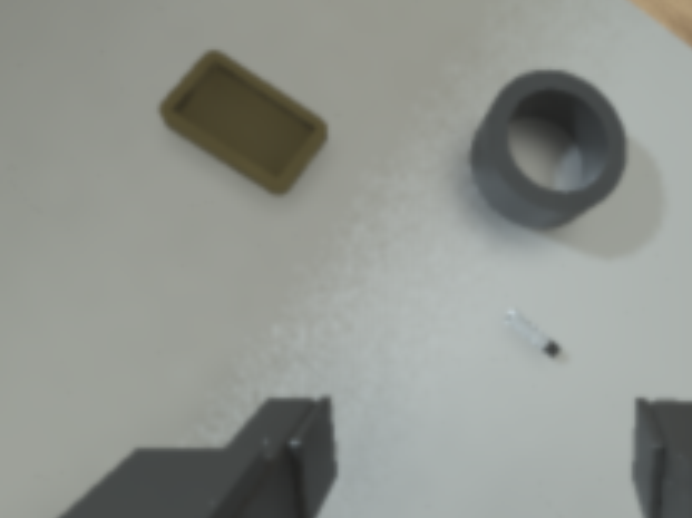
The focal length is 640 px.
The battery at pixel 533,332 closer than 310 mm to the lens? no
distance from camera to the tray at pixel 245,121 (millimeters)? 467 mm
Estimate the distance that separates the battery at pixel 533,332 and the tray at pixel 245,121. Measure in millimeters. 244 mm
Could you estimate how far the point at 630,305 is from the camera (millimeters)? 451 mm
